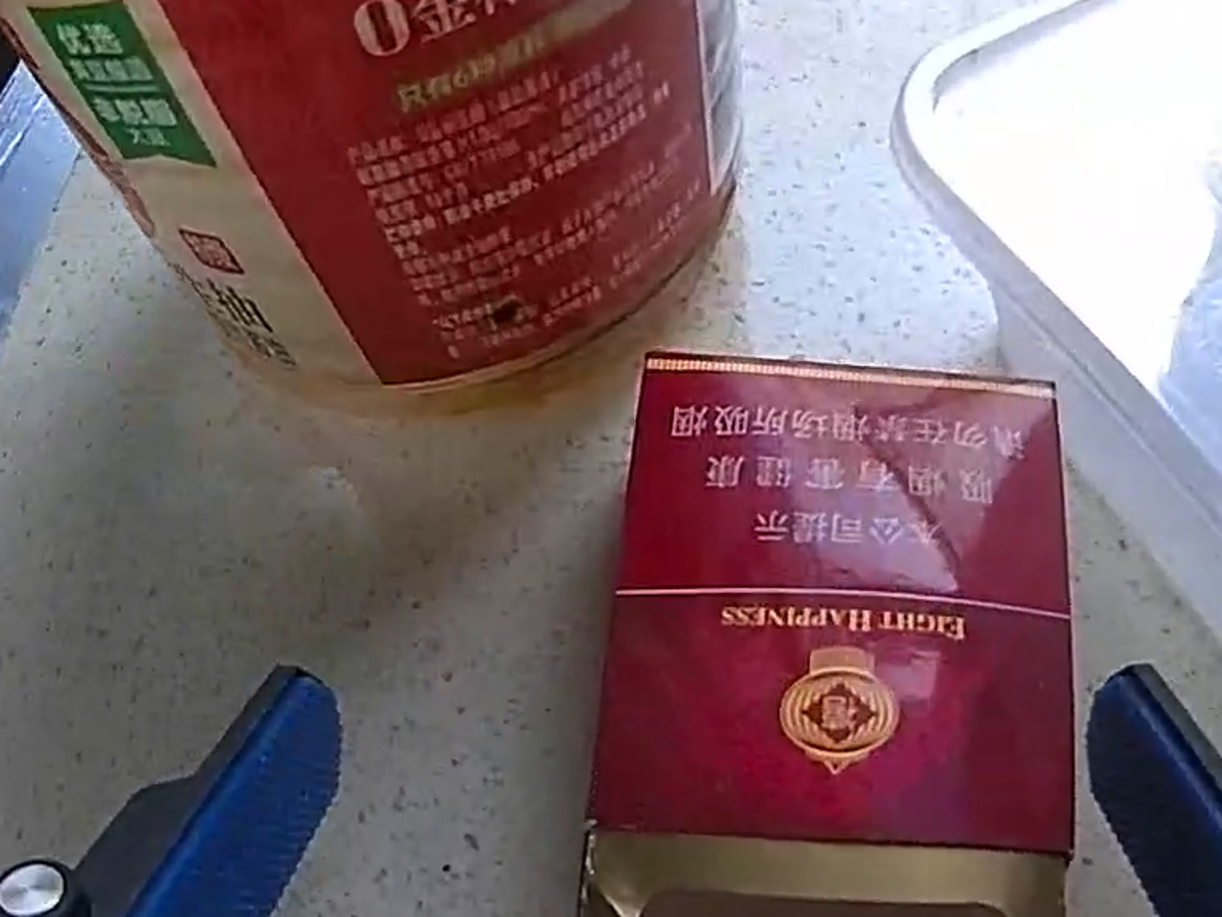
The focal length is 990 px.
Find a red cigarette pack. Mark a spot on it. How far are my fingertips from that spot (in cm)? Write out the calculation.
Where the fingertips would meet: pixel (716, 687), depth ~ 13.1 cm
Red cigarette pack: pixel (836, 644), depth ~ 10.3 cm
Ahead = object depth - fingertip depth = 10.3 - 13.1 = -2.8 cm
Right of the fingertips ~ 1.3 cm
Down from the fingertips ~ -1.2 cm
Straight-line distance = sqrt(ahead**2 + right**2 + down**2) = sqrt((-2.8)**2 + 1.3**2 + (-1.2)**2) = 3.3 cm
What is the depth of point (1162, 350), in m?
0.153
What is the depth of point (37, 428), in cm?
15.9
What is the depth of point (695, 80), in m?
0.121
